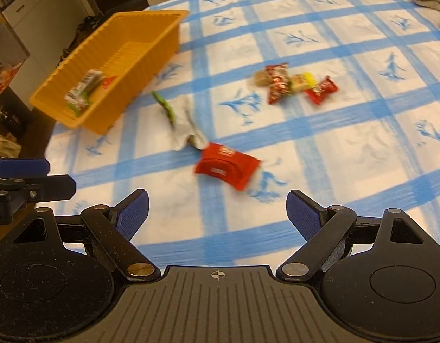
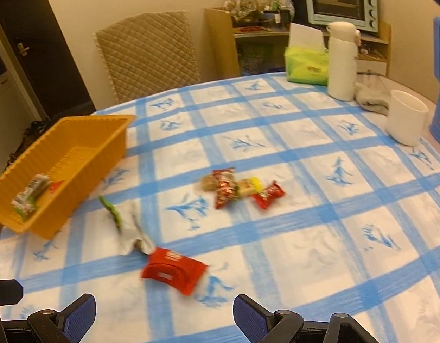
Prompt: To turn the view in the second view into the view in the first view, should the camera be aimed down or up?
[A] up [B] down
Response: B

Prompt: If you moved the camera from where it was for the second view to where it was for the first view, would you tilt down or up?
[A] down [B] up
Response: A

